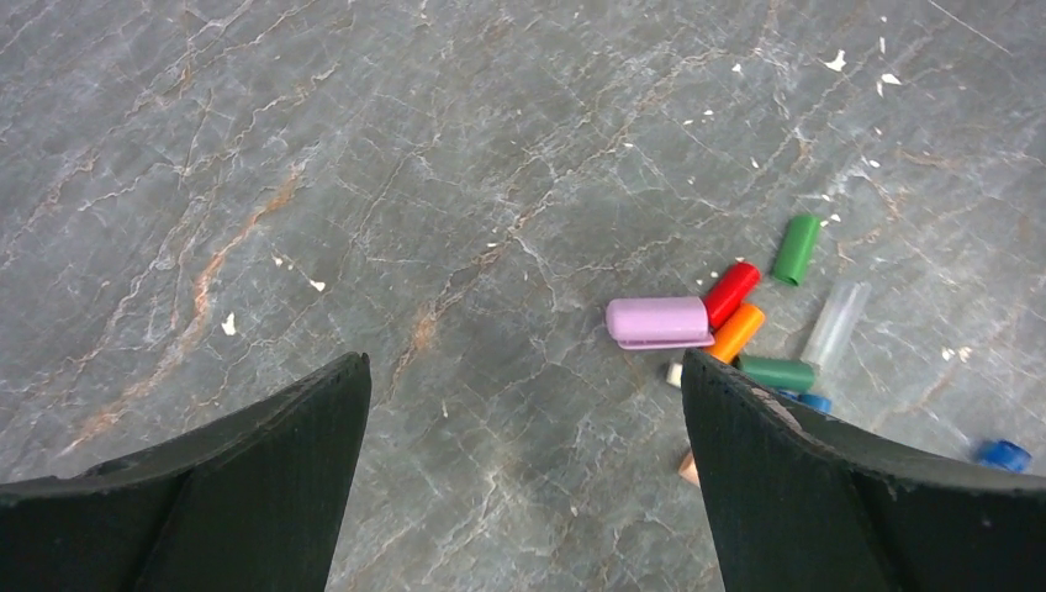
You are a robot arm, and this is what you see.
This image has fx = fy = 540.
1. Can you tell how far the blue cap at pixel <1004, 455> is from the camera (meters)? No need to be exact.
0.21m.
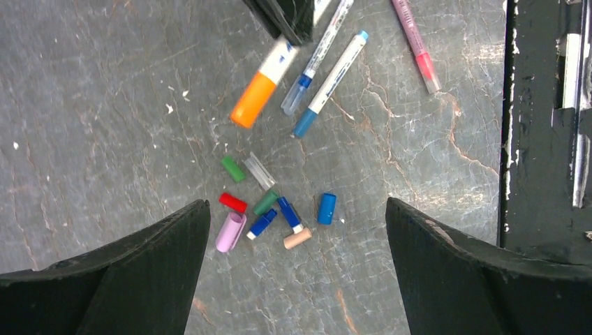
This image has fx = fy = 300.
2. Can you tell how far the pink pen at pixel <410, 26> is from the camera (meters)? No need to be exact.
0.29m.
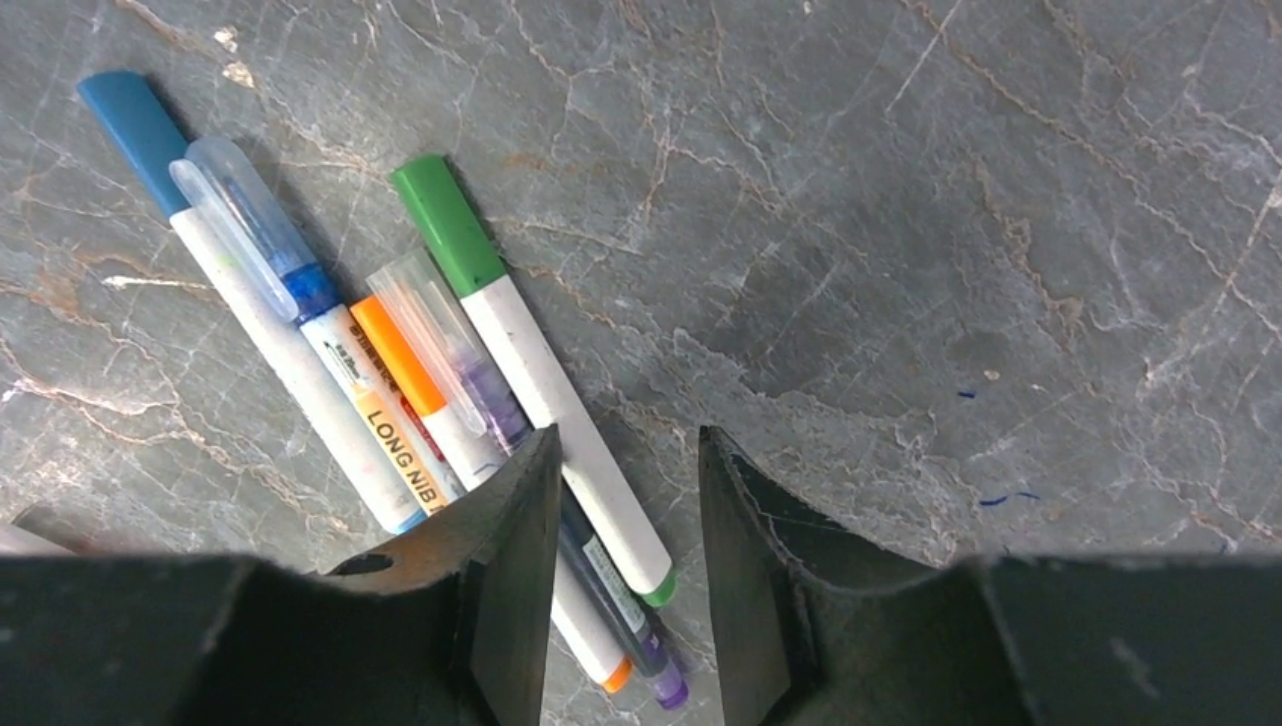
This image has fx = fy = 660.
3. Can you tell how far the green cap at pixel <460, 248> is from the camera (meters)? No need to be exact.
0.14m.
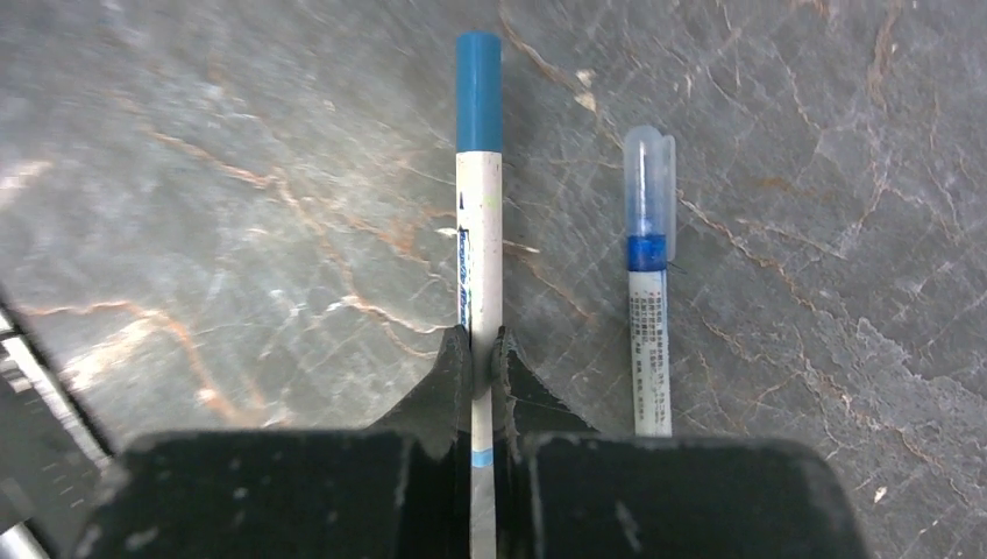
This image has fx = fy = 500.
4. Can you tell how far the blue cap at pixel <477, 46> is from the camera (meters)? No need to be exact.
0.13m.
